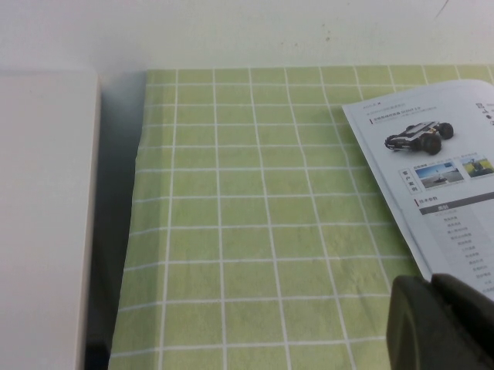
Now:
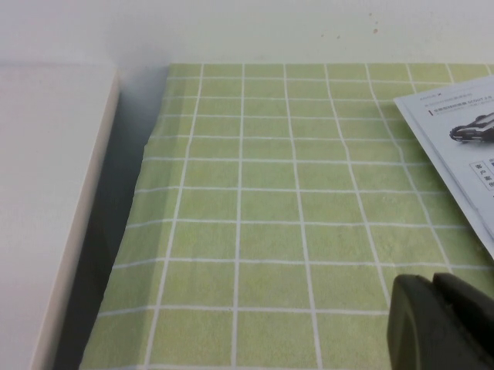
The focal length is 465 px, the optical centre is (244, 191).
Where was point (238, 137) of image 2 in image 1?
[213, 146]
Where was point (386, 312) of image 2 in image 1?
[332, 296]
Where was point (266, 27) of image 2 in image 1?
[232, 37]
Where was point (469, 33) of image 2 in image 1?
[408, 39]
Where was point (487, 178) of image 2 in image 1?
[411, 183]
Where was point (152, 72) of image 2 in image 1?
[130, 76]
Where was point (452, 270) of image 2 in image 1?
[381, 260]
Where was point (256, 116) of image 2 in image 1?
[228, 124]
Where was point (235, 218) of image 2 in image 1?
[217, 224]
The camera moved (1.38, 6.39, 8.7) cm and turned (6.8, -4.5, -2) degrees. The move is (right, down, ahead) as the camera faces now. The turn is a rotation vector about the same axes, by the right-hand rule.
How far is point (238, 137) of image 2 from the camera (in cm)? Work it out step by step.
In image 1: (213, 146)
Lens distortion: small
With the camera's turn undone = (213, 146) rotated by (-6.8, 4.5, 2) degrees = (250, 201)
Shift in y = 201 - 137 = 64 px
Pixels from centre = 201 - 191 = 10 px
Depth = (focal length * move down - pixels from centre * move ahead) / shift = (465 * 6.39 - 10 * 8.7) / 64 = (2971.35 - 87) / 64 = 2884.35 / 64 = 45.1 cm
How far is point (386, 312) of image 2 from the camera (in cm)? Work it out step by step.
In image 1: (332, 296)
Lens distortion: small
With the camera's turn undone = (332, 296) rotated by (-6.8, 4.5, 2) degrees = (369, 362)
Shift in y = 362 - 312 = 50 px
Pixels from centre = 362 - 191 = 171 px
Depth = (focal length * move down - pixels from centre * move ahead) / shift = (465 * 6.39 - 171 * 8.7) / 50 = (2971.35 - 1487.7) / 50 = 1483.65 / 50 = 29.7 cm
